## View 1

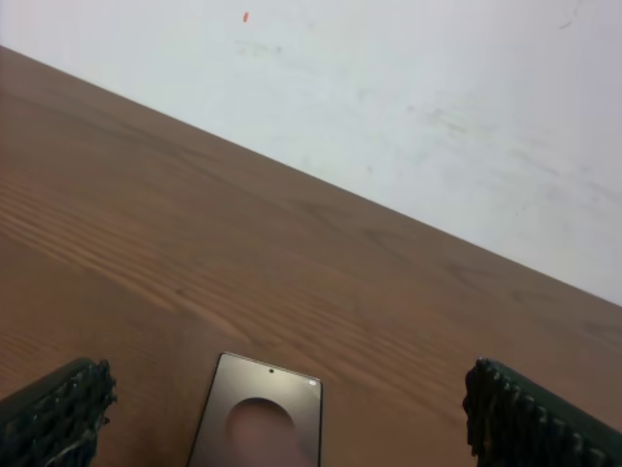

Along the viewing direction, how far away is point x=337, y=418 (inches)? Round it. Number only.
11
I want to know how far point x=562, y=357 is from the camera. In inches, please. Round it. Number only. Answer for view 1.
18
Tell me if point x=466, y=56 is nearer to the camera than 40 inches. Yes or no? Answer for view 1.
yes
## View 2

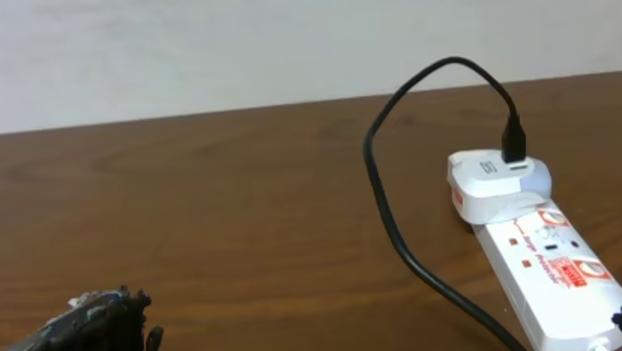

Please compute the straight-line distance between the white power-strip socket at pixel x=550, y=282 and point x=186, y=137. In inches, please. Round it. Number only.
17
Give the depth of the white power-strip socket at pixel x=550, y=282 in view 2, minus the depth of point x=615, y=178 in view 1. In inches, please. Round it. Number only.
-11
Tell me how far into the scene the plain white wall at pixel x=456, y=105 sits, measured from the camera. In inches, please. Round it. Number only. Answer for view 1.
22
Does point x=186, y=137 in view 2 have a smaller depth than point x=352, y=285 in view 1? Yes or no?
no
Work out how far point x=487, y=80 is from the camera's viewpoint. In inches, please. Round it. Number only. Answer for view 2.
24
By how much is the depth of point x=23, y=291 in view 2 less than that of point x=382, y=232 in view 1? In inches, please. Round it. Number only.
6
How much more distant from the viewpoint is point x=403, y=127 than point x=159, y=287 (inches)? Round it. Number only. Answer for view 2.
7
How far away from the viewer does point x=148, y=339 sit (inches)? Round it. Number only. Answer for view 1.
11
